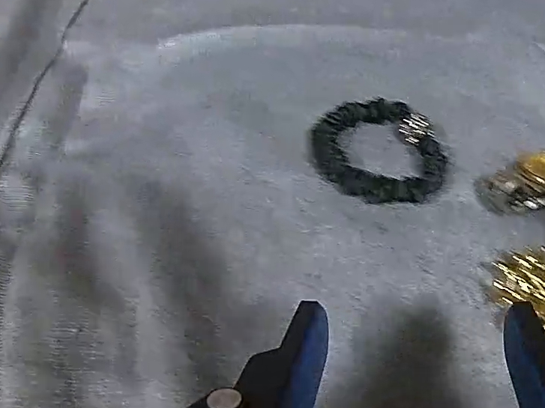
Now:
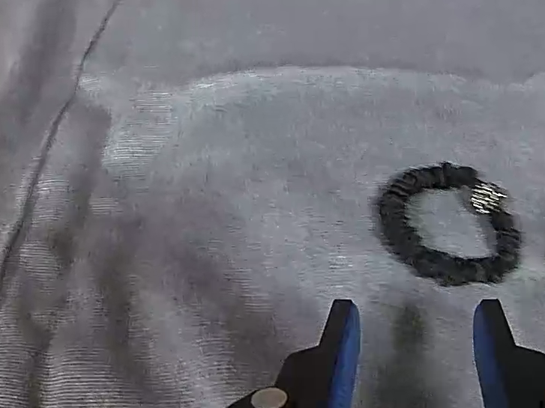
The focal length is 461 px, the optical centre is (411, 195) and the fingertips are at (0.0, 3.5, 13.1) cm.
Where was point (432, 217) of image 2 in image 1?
[363, 145]
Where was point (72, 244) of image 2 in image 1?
[45, 177]
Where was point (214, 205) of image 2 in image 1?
[169, 139]
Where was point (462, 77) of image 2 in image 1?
[407, 32]
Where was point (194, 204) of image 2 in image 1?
[152, 139]
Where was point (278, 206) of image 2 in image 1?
[223, 136]
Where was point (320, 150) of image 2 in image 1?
[265, 92]
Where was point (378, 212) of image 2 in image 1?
[311, 139]
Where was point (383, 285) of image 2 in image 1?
[311, 202]
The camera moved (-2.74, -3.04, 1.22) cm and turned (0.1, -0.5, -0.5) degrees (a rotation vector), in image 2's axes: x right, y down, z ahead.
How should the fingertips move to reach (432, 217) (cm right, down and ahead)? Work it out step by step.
Match in image 1: (363, 145)
Lens distortion: small
Without the rotation = (363, 145) rotated by (-0.1, 0.5, 0.5) degrees = (368, 145)
Shift in y = 145 - 217 = -72 px
Pixels from centre = 145 - 195 = -50 px
Depth = (focal length * move down - pixels from centre * move ahead) / shift = (461 * (-3.04) - (-50) * 1.22) / (-72) = (-1401.44 - (-61)) / (-72) = -1340.44 / (-72) = 18.6 cm
Right of the camera = (x - centre x) * depth / focal length = (432 - 411) * 18.6 / 461 = 0.8 cm
Down from the camera = (y - centre y) * depth / focal length = (217 - 195) * 18.6 / 461 = 0.9 cm
From the fingertips = (right, down, depth) - fingertips = (0.8, 0.9, 18.6) - (0.0, 3.5, 13.1) = (0.8, -2.6, 5.5) cm
Between the fingers? no
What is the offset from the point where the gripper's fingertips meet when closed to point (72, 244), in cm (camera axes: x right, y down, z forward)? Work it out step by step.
Match in image 1: (45, 177)
Lens distortion: too large to triangulate
Depth by eye: about 14.9 cm
Right of the camera: about -13.8 cm
Down from the camera: about 2.0 cm
From the fingertips = (right, down, depth) - fingertips = (-13.8, 2.0, 14.9) - (0.0, 3.5, 13.1) = (-13.8, -1.5, 1.8) cm
Between the fingers? no
